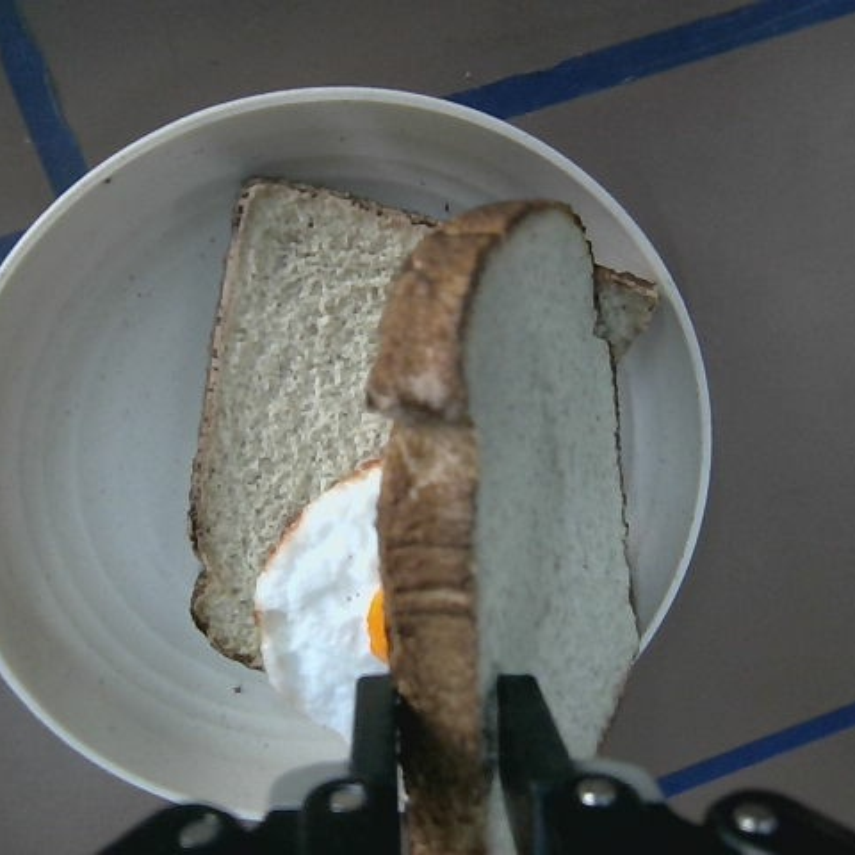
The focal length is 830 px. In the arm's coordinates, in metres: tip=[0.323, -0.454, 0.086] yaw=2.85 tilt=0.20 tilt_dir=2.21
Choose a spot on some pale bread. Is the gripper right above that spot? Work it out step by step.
Pale bread: at (537, 535)
Spot straight below the gripper: (447, 725)
Error right in the image ~ 0.018 m
Error up in the image ~ 0.037 m
Image right, in the arm's axes = (cos(yaw), sin(yaw)) = (cos(2.85), sin(2.85)) = (-0.958, 0.287)
Image up, in the arm's axes = (-sin(yaw), cos(yaw)) = (-0.287, -0.958)
Move = error right * image right + error up * image up = 0.018 * (-0.958, 0.287) + 0.037 * (-0.287, -0.958) = (-0.028, -0.030) m
Goal = tip + move = (0.323, -0.454) + (-0.028, -0.030) = (0.295, -0.484) m
Length of the move = sqrt((-0.028)**2 + (-0.030)**2) = 0.041 m
Lined up (within 0.02 m)? 0.041 >= 0.02, so no
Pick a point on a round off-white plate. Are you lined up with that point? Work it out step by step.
Round off-white plate: at (45, 535)
Spot straight below the gripper: (447, 725)
Error right in the image ~ -0.090 m
Error up in the image ~ 0.018 m
Image right, in the arm's axes = (cos(yaw), sin(yaw)) = (cos(2.85), sin(2.85)) = (-0.958, 0.287)
Image up, in the arm's axes = (-sin(yaw), cos(yaw)) = (-0.287, -0.958)
Move = error right * image right + error up * image up = -0.090 * (-0.958, 0.287) + 0.018 * (-0.287, -0.958) = (0.081, -0.043) m
Goal = tip + move = (0.323, -0.454) + (0.081, -0.043) = (0.404, -0.497) m
Length of the move = sqrt(0.081**2 + (-0.043)**2) = 0.092 m
Lined up (within 0.02 m)? 0.092 >= 0.02, so no
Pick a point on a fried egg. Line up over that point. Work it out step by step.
Fried egg: at (319, 608)
Spot straight below the gripper: (447, 725)
Error right in the image ~ -0.020 m
Error up in the image ~ -0.004 m
Image right, in the arm's axes = (cos(yaw), sin(yaw)) = (cos(2.85), sin(2.85)) = (-0.958, 0.287)
Image up, in the arm's axes = (-sin(yaw), cos(yaw)) = (-0.287, -0.958)
Move = error right * image right + error up * image up = -0.020 * (-0.958, 0.287) + (-0.004) * (-0.287, -0.958) = (0.020, -0.002) m
Goal = tip + move = (0.323, -0.454) + (0.020, -0.002) = (0.343, -0.456) m
Length of the move = sqrt(0.020**2 + (-0.002)**2) = 0.02010 m
Already lined up (within 0.02 m)? 0.02010 >= 0.02, so no
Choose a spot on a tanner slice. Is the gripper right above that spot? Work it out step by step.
Tanner slice: at (305, 390)
Spot straight below the gripper: (447, 725)
Error right in the image ~ -0.021 m
Error up in the image ~ 0.054 m
Image right, in the arm's axes = (cos(yaw), sin(yaw)) = (cos(2.85), sin(2.85)) = (-0.958, 0.287)
Image up, in the arm's axes = (-sin(yaw), cos(yaw)) = (-0.287, -0.958)
Move = error right * image right + error up * image up = -0.021 * (-0.958, 0.287) + 0.054 * (-0.287, -0.958) = (0.005, -0.058) m
Goal = tip + move = (0.323, -0.454) + (0.005, -0.058) = (0.328, -0.512) m
Length of the move = sqrt(0.005**2 + (-0.058)**2) = 0.058 m
Lined up (within 0.02 m)? 0.058 >= 0.02, so no
